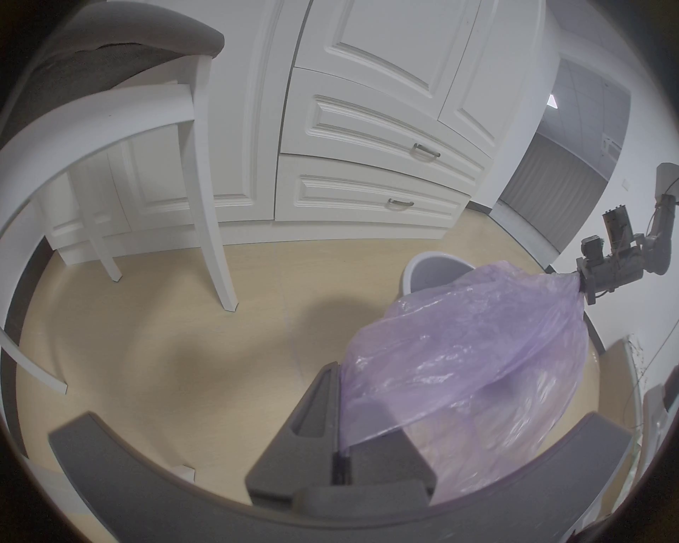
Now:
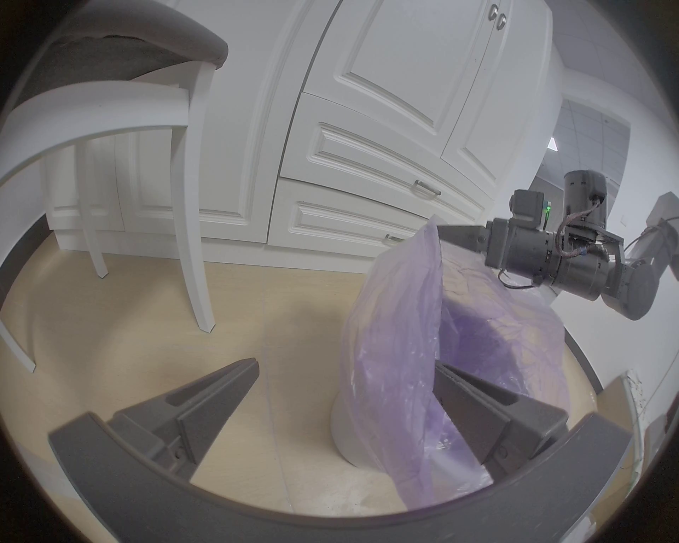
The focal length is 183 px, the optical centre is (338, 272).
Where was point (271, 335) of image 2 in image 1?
[291, 305]
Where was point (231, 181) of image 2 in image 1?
[233, 164]
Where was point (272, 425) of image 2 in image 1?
[305, 385]
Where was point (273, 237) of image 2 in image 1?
[280, 213]
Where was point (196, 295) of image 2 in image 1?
[220, 278]
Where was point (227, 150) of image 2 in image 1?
[224, 134]
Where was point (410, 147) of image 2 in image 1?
[407, 111]
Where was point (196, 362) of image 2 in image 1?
[227, 340]
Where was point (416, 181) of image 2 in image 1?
[415, 145]
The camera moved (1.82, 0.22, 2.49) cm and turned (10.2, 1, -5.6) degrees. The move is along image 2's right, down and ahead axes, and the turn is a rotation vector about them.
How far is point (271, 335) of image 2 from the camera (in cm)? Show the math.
In image 1: (291, 305)
Lens distortion: small
Corrected for the turn = (291, 305) rotated by (-10.2, -1, 5.6) degrees = (280, 335)
Shift in x = 280 - 271 = 9 px, too small to triangulate
Depth by eye ~ 36.3 cm
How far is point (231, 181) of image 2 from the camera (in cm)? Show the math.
In image 1: (233, 164)
Lens distortion: too large to triangulate
Depth by eye ~ 33.8 cm
